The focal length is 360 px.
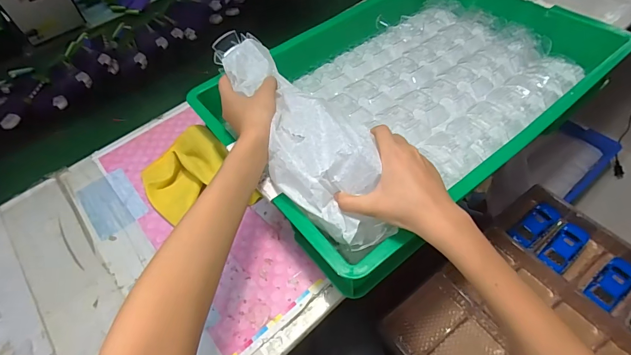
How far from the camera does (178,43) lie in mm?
725

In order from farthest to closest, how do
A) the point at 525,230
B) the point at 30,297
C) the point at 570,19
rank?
the point at 525,230, the point at 570,19, the point at 30,297

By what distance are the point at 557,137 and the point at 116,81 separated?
1.236m

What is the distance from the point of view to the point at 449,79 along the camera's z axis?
54.7cm

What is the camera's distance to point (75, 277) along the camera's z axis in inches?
17.38

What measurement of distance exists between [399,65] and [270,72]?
9.46 inches

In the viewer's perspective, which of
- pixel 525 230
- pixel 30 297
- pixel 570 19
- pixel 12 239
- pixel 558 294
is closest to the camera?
pixel 30 297

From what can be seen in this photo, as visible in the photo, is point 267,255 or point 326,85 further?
point 326,85

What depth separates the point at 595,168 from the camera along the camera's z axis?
121.4 cm

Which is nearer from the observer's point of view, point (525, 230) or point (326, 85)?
point (326, 85)

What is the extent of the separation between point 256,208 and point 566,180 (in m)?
1.121

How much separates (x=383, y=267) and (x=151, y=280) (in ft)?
0.809

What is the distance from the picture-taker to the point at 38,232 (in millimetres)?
489

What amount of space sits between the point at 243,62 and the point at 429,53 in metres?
0.324

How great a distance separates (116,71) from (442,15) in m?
0.626

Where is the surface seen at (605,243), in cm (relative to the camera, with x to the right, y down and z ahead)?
(55.7, 12.7, 68.6)

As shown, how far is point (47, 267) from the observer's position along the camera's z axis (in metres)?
0.453

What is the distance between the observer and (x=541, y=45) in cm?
58.0

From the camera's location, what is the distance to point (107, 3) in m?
0.889

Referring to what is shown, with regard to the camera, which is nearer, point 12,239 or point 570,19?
point 12,239

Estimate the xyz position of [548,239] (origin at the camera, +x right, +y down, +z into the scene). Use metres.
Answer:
(0.453, 0.120, 0.694)

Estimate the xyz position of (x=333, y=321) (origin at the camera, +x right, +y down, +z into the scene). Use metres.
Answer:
(0.030, 0.244, 0.605)

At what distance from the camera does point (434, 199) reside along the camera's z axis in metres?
0.320
